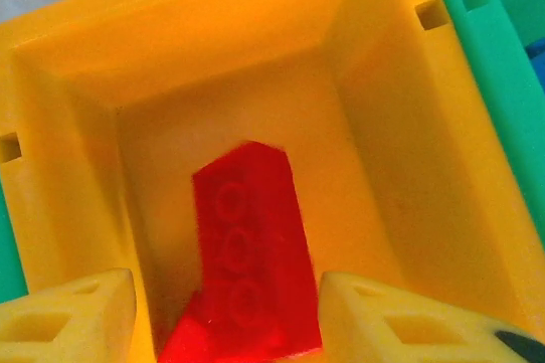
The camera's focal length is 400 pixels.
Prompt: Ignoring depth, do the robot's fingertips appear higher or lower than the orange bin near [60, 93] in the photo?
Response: lower

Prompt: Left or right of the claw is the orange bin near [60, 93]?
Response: left

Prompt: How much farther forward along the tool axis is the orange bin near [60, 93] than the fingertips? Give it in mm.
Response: 52 millimetres

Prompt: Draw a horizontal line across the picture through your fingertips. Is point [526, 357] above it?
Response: no

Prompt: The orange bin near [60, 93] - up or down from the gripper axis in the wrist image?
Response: up

